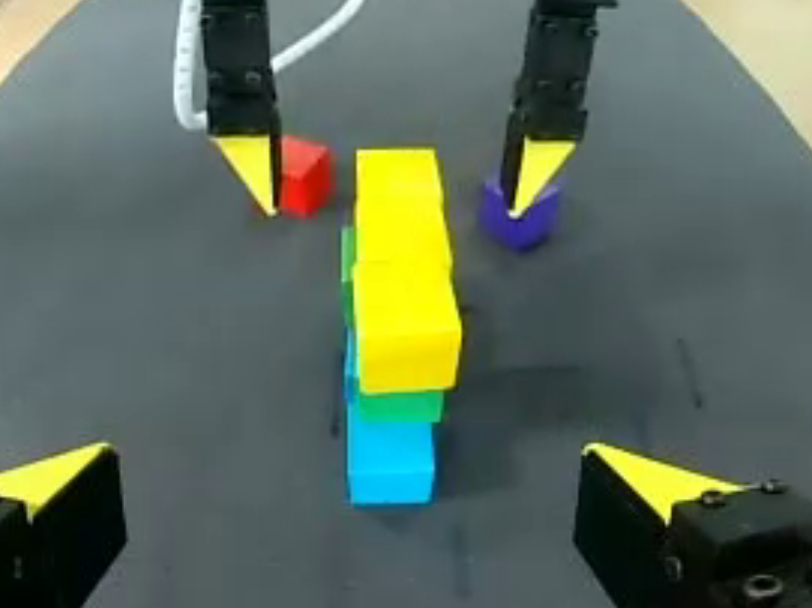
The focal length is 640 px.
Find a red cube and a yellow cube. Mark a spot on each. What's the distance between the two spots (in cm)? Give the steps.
Red cube: at (304, 163), depth ≈ 34.3 cm
Yellow cube: at (403, 301), depth ≈ 18.9 cm
Gap in the image plane ≈ 7.5 cm
Depth gap = 34.3 - 18.9 = 15.4 cm
Straight-line distance = √(gap in the image plane² + depth gap²) = √(7.5² + 15.4²) = 17.1 cm
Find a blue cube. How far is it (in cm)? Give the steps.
Position in the image: (391, 456)
Opposite edges: (349, 453), (432, 453)
Span in the image = 432 - 349 = 83 px
True span ≈ 2.9 cm
Distance from the camera = focal length · true span / span in the image = 640 · 2.9 / 83 = 22.4 cm
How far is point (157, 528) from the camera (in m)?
0.217
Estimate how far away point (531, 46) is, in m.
0.201
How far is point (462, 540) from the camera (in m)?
0.215
